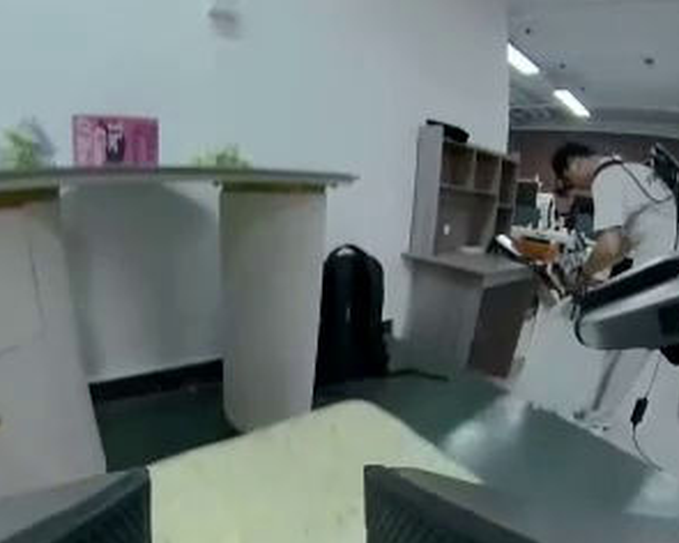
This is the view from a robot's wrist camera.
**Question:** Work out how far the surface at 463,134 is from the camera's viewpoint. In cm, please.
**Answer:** Roughly 160.5 cm

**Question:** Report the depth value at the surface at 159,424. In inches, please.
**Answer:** Roughly 34.1 in

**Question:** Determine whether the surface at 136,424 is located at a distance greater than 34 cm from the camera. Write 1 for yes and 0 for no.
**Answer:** 1

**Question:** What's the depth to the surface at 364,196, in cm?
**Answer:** Roughly 139.8 cm

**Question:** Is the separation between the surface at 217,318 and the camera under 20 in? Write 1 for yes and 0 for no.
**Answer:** 0

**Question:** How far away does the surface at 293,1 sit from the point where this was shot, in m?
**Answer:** Roughly 1.033 m

